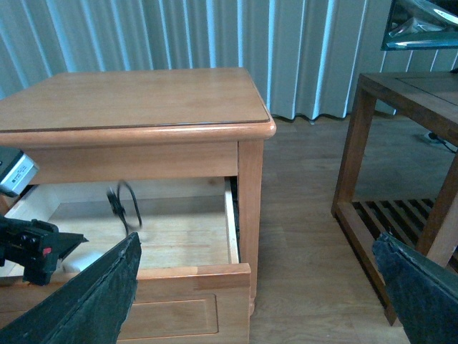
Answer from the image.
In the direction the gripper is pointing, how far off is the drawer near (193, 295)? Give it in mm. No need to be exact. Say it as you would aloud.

one hundred twenty-four millimetres

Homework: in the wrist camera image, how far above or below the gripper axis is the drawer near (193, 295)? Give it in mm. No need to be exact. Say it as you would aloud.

down by one hundred ninety-five millimetres

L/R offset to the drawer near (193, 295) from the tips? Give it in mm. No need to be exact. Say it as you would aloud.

left by forty-seven millimetres

